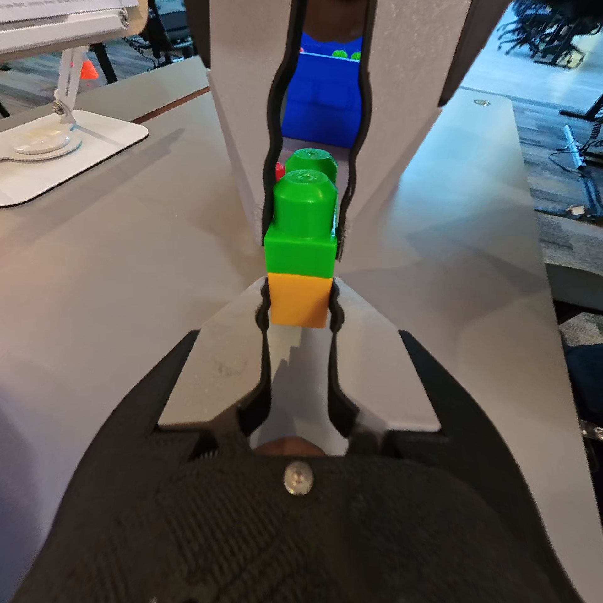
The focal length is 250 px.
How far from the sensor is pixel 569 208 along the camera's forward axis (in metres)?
1.713

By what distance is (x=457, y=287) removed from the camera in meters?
0.240

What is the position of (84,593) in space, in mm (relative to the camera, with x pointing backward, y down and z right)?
(-37, 43, -32)

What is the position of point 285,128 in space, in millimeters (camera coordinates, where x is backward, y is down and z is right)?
(-389, -265, -25)

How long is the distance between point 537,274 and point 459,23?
0.277 m

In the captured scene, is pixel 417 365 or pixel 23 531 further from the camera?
pixel 23 531

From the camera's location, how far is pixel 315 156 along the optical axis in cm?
12.3

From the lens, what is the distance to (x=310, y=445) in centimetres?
15.6

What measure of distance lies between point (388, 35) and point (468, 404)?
0.104m

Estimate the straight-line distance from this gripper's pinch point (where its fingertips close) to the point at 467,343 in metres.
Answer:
0.153

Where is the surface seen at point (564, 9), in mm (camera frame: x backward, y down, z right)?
(-182, -209, 189)

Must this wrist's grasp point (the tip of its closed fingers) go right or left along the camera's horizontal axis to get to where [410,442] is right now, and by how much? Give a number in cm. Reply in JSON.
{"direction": "right", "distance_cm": 2.6}

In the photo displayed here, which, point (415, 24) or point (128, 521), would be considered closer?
point (128, 521)

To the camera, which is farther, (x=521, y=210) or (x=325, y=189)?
(x=521, y=210)

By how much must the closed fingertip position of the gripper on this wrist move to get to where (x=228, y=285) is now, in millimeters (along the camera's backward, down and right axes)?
(-73, 0, -65)

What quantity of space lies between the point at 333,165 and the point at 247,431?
4.81 inches

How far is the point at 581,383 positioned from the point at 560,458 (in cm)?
20.6

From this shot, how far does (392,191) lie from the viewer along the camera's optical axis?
331 mm

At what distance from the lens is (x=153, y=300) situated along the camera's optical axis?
212 mm

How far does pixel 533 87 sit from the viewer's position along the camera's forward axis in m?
3.318

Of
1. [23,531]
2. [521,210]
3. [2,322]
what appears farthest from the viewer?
[521,210]

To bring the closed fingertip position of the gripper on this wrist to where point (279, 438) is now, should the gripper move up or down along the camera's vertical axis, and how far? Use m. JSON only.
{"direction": "down", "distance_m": 0.100}

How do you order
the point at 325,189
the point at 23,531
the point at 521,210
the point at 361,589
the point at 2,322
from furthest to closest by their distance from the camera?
the point at 521,210 > the point at 2,322 > the point at 23,531 > the point at 325,189 > the point at 361,589

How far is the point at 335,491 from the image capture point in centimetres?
4.8

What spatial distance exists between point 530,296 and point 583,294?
1.150 feet

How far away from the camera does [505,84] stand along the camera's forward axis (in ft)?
10.833

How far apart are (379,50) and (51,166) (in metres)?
0.414
